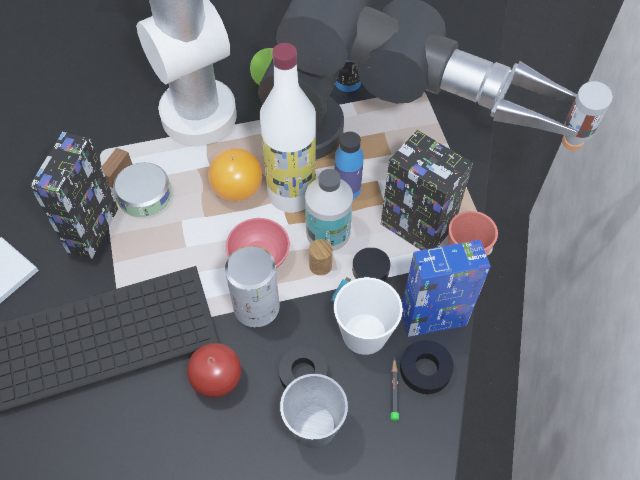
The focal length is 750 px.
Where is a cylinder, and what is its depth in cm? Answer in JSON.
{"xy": [371, 264], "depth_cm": 108.3}
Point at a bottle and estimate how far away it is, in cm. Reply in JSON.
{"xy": [329, 209], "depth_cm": 103.2}
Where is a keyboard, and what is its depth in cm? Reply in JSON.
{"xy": [102, 338], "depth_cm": 102.5}
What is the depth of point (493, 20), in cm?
138.0
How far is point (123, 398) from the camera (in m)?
1.00
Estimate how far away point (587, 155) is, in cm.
152.5
